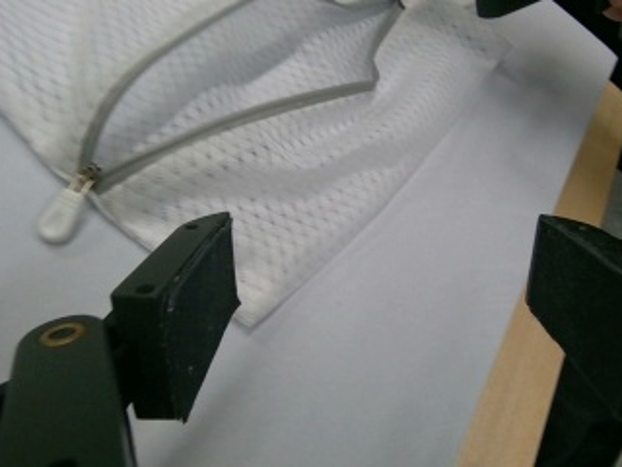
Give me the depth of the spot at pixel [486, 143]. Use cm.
25.8
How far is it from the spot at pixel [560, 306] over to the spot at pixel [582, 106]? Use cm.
30.1
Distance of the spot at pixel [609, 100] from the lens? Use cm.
37.4
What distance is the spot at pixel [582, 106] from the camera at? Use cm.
31.5
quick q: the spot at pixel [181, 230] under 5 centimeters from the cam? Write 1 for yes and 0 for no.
0
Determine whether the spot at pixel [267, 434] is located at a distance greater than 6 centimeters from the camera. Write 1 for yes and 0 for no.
1
